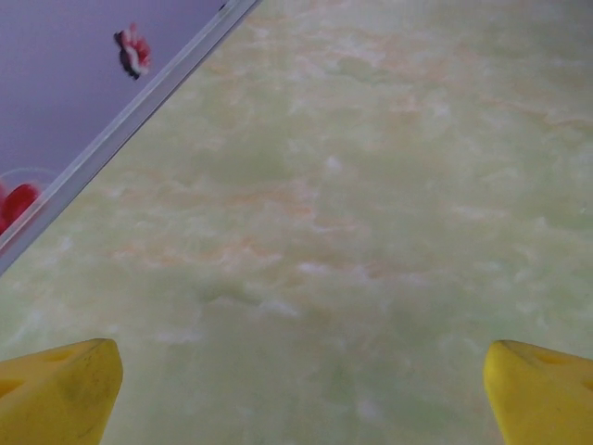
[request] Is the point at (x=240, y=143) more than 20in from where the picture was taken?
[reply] No.
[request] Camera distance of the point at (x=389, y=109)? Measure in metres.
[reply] Around 0.244m.
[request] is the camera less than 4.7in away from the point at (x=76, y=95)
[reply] No.
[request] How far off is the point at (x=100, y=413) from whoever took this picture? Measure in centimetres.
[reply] Around 8.6cm.
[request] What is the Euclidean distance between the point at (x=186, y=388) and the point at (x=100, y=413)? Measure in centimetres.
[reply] Around 6.9cm.
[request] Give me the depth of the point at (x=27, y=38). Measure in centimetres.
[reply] Around 23.2cm.
